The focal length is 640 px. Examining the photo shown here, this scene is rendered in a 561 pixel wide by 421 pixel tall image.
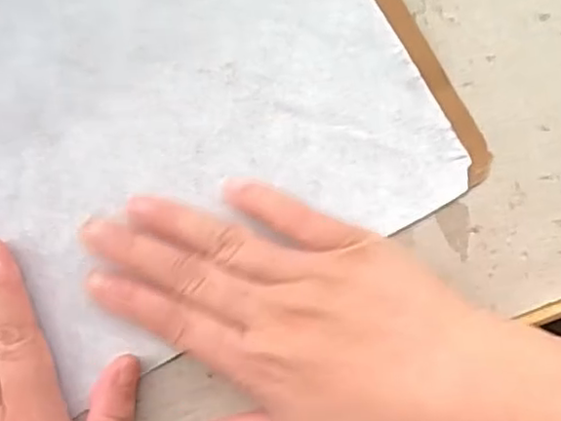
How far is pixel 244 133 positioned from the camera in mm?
275

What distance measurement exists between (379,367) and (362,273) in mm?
35

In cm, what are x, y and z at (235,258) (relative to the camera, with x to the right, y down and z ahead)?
(-1.8, 1.9, 25.7)

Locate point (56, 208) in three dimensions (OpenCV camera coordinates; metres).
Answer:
(-0.101, -0.001, 0.280)

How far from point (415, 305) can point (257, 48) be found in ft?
0.407

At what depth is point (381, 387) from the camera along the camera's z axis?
0.234m

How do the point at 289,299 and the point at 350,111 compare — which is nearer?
the point at 289,299

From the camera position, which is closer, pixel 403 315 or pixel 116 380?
pixel 403 315

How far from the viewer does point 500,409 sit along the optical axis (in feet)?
0.735

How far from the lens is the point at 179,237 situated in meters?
0.263

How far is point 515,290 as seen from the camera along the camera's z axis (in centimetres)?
27.4

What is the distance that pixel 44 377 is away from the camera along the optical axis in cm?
26.7

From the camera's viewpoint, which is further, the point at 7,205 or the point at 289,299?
the point at 7,205

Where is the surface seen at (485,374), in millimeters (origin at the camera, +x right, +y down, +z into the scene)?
(70, 57, 227)

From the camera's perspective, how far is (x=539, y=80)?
27.1 cm

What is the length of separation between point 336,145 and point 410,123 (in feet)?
0.105

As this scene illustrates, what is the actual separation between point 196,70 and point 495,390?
0.171 m

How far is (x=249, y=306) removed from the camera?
249 mm

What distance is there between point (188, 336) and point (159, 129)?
9.0 centimetres

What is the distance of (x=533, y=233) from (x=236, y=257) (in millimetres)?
123

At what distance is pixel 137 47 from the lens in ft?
0.907
